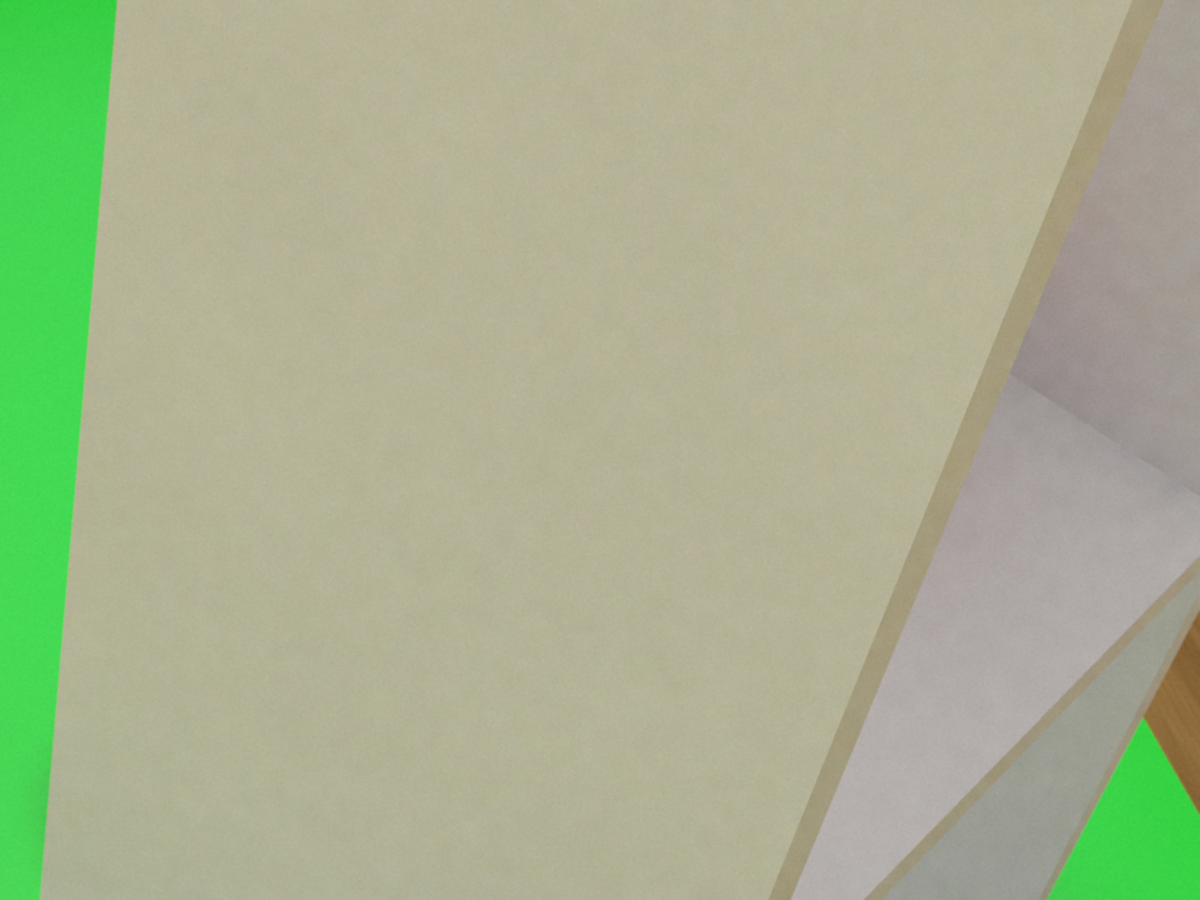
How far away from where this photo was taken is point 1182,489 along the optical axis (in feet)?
2.052

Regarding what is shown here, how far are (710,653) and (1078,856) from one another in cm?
51.1

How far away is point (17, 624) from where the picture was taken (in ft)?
2.868

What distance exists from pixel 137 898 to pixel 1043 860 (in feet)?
0.879

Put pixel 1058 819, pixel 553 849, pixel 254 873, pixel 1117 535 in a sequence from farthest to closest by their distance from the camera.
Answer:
pixel 1058 819, pixel 1117 535, pixel 254 873, pixel 553 849

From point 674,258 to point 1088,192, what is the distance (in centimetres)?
24.8

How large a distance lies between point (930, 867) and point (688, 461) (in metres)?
0.375

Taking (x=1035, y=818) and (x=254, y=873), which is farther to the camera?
(x=1035, y=818)

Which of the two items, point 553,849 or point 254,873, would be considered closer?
point 553,849

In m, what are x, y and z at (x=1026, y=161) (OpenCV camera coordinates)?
(0.056, -0.038, 0.335)

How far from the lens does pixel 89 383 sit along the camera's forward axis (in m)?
0.497

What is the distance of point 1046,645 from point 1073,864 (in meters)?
0.338

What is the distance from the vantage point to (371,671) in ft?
1.578

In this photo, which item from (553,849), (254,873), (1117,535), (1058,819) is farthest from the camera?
(1058,819)

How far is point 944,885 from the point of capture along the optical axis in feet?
2.447

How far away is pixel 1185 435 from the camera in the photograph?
0.619 meters

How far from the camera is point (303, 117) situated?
421 mm

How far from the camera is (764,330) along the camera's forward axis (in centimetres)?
37.8

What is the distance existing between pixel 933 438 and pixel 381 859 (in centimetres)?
18.8

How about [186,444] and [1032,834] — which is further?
[1032,834]

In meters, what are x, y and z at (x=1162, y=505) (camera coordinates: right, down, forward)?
(0.137, 0.014, 0.619)

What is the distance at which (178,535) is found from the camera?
501mm

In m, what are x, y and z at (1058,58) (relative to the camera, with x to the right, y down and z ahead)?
(0.059, -0.050, 0.325)
